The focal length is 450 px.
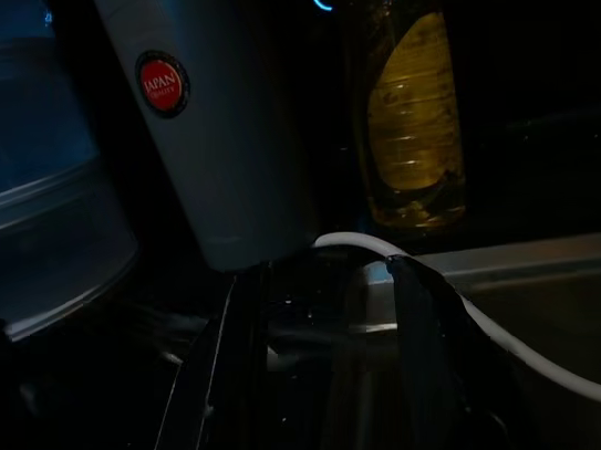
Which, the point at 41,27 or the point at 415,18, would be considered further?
the point at 41,27

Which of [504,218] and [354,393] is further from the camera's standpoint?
[504,218]

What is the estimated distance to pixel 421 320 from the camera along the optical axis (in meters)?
0.09

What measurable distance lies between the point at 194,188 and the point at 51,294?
15.2 centimetres

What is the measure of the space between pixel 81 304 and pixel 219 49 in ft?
0.74

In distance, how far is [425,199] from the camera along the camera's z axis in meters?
0.37

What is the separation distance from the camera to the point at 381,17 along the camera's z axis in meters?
0.32

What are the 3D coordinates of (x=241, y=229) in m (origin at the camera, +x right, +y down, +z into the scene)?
(-0.046, 0.003, 0.349)

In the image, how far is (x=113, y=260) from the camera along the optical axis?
0.41m

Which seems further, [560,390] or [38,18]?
[38,18]

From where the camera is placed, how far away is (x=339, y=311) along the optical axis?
298 millimetres

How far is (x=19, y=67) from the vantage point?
1.049 ft

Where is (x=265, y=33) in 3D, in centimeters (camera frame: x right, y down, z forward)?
(-2.6, -14.1, 32.3)

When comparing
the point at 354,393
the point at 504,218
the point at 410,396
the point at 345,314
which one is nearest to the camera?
the point at 410,396

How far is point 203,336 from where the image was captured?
3.11 inches

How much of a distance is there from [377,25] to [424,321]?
29.6cm

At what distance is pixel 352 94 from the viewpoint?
14.13 inches

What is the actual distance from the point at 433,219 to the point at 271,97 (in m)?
0.16

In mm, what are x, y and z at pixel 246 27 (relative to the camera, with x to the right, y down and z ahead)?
(-38, -139, 308)

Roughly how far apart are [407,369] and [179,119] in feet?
0.89

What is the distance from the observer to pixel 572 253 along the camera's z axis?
31.9 cm

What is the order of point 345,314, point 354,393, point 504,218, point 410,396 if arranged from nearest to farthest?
1. point 410,396
2. point 354,393
3. point 345,314
4. point 504,218

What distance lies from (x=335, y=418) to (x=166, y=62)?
246mm
